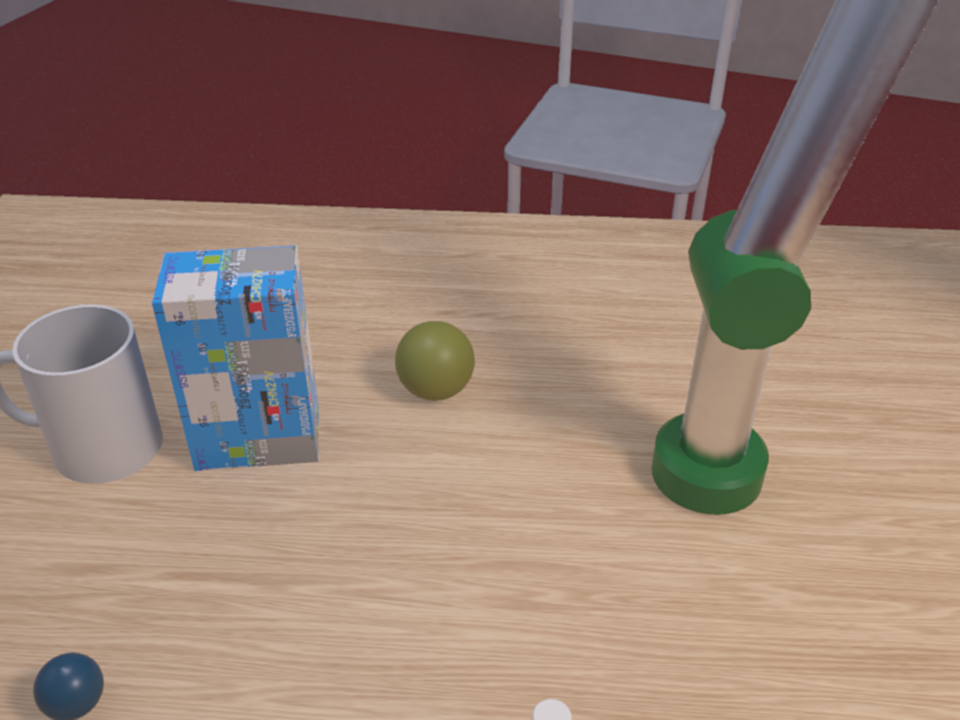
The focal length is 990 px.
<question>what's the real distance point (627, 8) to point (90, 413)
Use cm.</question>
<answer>About 191.9 cm</answer>
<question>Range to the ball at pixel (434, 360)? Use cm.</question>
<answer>About 78.9 cm</answer>
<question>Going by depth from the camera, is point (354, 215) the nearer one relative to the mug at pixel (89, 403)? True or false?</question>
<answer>False</answer>
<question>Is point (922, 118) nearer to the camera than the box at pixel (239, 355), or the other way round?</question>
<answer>The box at pixel (239, 355)</answer>
